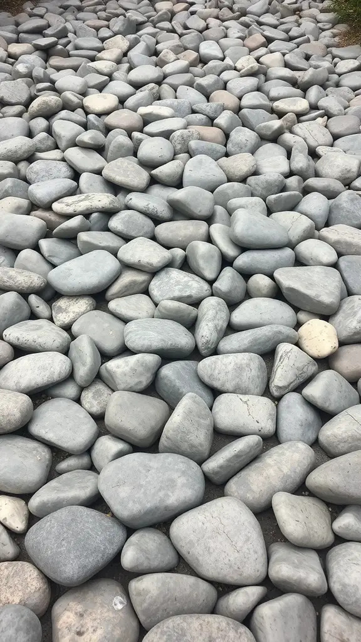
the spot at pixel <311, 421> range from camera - 88.8 centimetres.
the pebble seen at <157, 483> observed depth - 78.1 centimetres.
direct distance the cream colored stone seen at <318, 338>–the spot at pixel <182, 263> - 28.9 centimetres.
